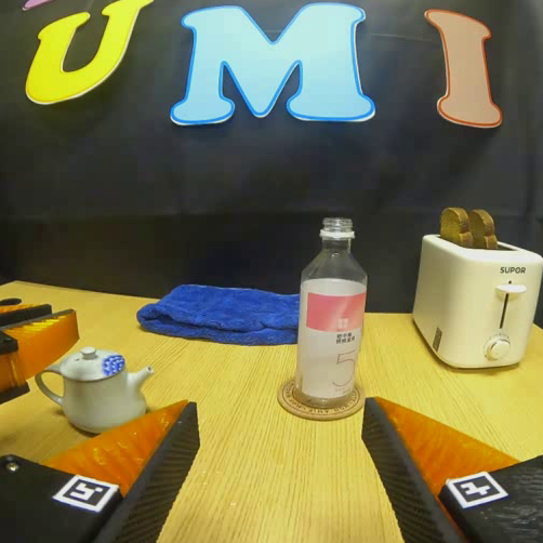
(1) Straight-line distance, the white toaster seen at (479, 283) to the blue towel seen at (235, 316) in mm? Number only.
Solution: 314
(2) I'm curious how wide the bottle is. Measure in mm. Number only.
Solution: 52
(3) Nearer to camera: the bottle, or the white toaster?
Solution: bottle
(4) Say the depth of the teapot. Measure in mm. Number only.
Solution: 224
